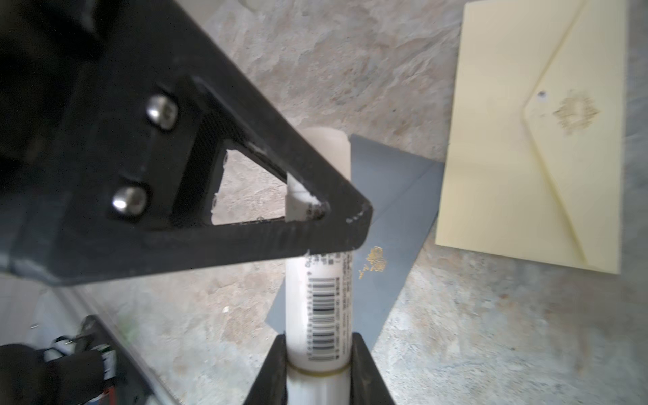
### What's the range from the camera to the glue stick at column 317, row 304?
7.4 cm

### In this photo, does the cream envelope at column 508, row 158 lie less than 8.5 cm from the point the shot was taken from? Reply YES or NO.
NO

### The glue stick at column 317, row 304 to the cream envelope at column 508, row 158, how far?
21.0 cm

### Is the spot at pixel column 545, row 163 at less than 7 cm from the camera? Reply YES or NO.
NO

